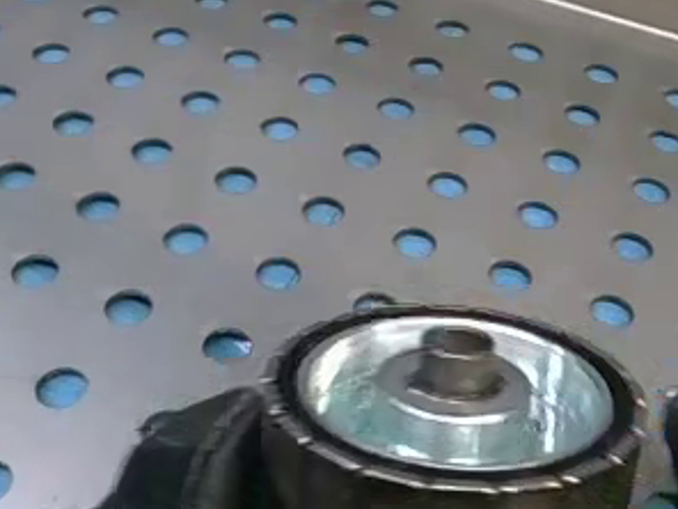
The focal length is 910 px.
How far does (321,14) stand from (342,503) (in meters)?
0.13

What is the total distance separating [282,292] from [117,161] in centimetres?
4.1

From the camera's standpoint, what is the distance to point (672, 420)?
106 mm

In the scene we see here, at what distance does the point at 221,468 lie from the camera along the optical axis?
3.27 inches

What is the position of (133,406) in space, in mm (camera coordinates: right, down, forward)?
(-27, 20, 119)

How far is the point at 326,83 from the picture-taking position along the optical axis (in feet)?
0.59

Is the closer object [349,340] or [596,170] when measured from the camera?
[349,340]

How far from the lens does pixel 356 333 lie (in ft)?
0.34

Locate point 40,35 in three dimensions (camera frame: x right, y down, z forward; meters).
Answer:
(-0.058, -0.042, 0.181)

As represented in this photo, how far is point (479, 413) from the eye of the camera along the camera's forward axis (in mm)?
91

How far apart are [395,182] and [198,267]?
0.04m

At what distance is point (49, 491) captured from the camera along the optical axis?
109 millimetres

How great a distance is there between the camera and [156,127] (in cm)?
16.3

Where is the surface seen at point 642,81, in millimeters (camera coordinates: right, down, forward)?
(61, -35, 185)

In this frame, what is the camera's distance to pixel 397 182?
0.515 feet

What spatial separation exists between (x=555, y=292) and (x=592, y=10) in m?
0.09

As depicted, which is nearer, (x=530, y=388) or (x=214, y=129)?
(x=530, y=388)

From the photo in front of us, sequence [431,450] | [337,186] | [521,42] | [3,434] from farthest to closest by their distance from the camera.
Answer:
[521,42] > [337,186] > [3,434] > [431,450]

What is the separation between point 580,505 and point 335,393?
2.7cm

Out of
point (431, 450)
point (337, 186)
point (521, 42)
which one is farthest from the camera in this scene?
point (521, 42)

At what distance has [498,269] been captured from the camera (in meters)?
0.14

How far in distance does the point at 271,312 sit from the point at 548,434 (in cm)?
5.5
